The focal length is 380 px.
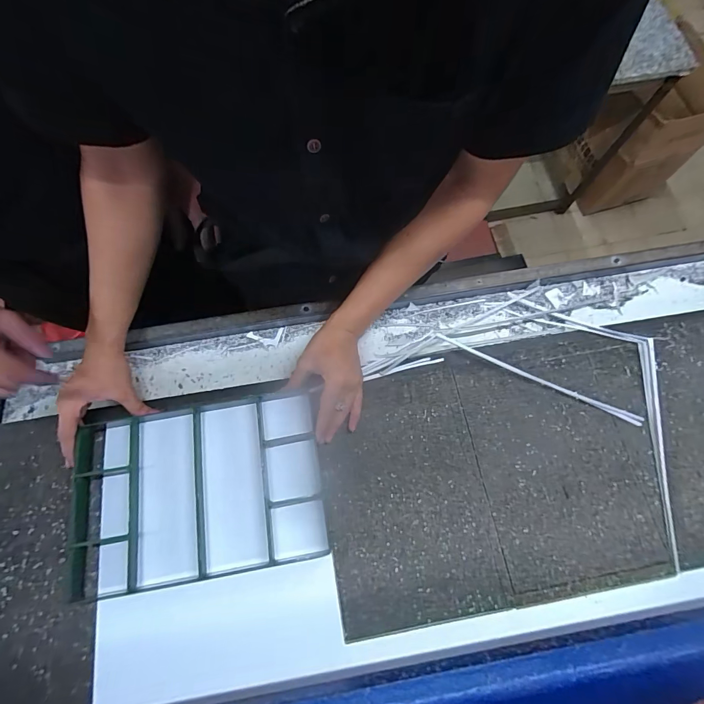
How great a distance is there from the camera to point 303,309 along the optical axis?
0.589 meters

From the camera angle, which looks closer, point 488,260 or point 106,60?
point 106,60

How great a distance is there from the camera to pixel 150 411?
53.0 centimetres

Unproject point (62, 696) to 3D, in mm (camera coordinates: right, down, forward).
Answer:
(-324, 386, 428)

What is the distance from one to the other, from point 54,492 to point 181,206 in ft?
1.382

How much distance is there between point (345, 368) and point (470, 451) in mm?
206

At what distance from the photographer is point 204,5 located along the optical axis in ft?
1.094

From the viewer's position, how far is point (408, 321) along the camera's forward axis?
0.615 m

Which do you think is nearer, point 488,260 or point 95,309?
point 95,309

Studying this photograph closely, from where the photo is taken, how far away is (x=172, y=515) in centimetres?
48.5

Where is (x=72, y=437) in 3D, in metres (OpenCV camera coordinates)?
(-0.355, 0.108, 0.485)

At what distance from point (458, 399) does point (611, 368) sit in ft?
0.776

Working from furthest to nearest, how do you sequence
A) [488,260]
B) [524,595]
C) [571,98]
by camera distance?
[488,260], [524,595], [571,98]

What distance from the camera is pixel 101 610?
45.1cm

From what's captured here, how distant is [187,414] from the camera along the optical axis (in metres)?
0.524

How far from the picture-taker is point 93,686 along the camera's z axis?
428 mm

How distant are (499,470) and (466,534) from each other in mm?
93

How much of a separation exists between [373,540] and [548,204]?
6.830ft

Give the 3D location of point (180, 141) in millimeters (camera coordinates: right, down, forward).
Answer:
(-184, -225, 409)

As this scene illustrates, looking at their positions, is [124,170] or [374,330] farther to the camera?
[374,330]

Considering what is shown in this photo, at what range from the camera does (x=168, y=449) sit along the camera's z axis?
1.668 ft

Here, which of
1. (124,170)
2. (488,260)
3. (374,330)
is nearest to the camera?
(124,170)

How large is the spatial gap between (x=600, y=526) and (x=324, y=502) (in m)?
0.351
